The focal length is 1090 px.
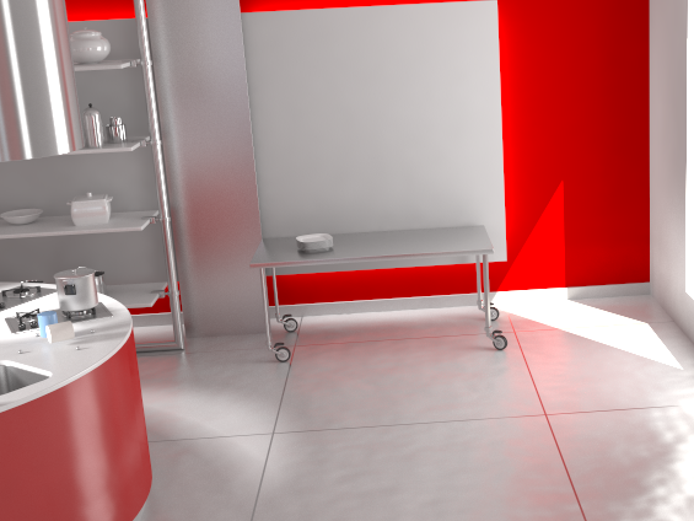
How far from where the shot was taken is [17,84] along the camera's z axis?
5.01 m

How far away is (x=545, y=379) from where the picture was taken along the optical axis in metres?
6.46

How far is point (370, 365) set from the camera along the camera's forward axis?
695 centimetres

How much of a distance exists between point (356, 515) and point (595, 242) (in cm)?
369

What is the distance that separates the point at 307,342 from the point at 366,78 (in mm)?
1841

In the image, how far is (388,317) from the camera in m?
7.93

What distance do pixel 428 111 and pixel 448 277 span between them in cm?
130

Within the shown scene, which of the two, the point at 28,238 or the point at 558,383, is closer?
the point at 558,383

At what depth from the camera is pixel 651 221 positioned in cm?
782

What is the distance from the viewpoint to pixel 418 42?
7.34 m

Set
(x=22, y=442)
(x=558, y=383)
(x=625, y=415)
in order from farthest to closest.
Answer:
1. (x=558, y=383)
2. (x=625, y=415)
3. (x=22, y=442)

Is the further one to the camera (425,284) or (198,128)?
(425,284)

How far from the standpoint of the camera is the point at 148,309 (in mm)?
8169

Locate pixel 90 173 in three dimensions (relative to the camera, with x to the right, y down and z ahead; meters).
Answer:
(-1.74, -0.59, 7.63)

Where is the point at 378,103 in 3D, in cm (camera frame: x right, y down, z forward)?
(22, -107, 744)

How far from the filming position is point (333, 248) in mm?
7190

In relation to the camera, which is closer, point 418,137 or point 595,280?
point 418,137

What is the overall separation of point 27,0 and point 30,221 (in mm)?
2695

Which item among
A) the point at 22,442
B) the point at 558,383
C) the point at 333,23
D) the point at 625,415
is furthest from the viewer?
the point at 333,23

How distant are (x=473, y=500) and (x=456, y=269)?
3184 mm

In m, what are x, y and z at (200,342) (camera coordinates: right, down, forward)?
(-1.01, 0.57, 7.71)

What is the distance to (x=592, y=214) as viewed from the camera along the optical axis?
7883 millimetres

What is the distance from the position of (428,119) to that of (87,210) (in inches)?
91.5
